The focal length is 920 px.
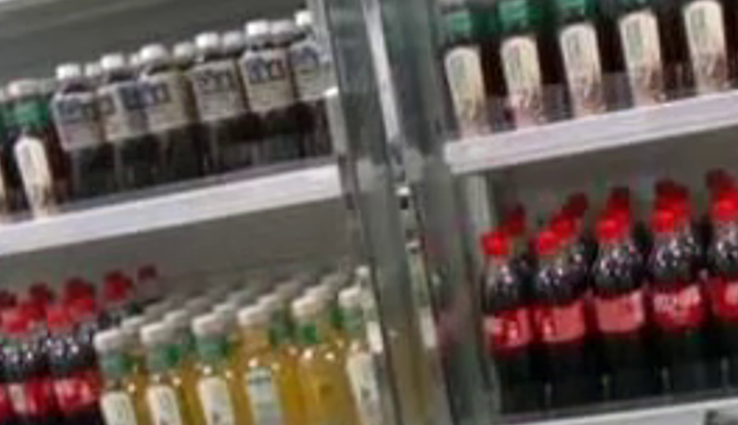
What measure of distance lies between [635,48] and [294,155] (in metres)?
0.469

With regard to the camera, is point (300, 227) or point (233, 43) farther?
point (300, 227)

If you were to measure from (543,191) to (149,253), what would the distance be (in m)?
0.684

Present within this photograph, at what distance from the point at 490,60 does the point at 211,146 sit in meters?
0.397

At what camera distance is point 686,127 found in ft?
3.432

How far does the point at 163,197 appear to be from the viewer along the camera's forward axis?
1244mm

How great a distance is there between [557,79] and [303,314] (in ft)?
1.465

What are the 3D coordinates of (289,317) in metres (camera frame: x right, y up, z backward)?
(-0.104, -0.144, -1.277)

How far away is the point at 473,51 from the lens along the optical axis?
3.740ft

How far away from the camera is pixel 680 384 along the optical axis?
1.060 metres

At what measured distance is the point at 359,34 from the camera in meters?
1.048

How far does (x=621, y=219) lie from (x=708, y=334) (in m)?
0.173

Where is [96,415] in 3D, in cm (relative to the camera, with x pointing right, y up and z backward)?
(-37.2, -28.2, -133.0)

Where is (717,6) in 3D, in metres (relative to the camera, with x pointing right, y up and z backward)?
(0.409, 0.242, -1.036)

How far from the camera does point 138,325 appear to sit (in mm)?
1354

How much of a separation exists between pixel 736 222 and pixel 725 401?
0.211 m

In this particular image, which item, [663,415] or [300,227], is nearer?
[663,415]

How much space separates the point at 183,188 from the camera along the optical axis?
125.4 centimetres

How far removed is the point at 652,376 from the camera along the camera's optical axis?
1076 mm

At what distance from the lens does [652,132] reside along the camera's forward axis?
1.059 metres
